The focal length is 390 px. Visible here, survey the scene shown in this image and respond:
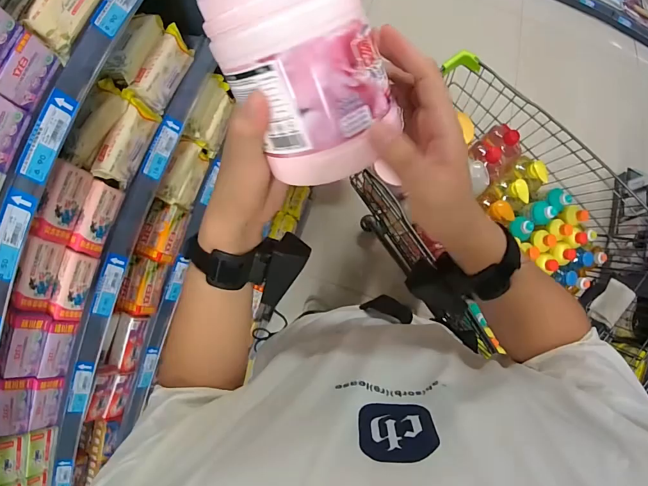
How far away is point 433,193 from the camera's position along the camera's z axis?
0.237m

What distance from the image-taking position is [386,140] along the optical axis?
0.742 ft

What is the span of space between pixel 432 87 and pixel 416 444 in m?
0.243

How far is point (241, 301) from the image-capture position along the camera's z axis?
35.5 centimetres

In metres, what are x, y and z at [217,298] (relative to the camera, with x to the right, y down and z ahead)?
(-0.093, 0.050, 0.337)

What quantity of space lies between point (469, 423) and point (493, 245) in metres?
0.138

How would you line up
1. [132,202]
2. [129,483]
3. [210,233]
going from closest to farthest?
[129,483], [210,233], [132,202]

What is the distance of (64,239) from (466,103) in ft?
3.120

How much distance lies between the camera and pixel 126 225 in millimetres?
537

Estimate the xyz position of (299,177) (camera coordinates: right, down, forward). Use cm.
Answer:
(-1.7, -4.5, 26.7)

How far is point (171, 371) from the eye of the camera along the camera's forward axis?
358 mm

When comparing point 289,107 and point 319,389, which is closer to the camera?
point 289,107

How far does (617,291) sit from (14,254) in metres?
1.095

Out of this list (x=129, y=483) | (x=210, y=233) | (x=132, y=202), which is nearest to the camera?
(x=129, y=483)

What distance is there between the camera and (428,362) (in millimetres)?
365

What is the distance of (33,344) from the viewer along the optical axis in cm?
41.2

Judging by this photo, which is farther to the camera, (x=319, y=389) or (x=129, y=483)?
(x=319, y=389)

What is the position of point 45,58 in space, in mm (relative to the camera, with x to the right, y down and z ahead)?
(-287, -184, 296)

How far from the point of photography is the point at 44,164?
0.335 m

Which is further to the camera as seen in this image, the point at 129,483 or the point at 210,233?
the point at 210,233

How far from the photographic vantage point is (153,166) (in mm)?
554

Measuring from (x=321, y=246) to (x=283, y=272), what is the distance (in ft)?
3.947

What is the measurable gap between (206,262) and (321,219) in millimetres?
1228
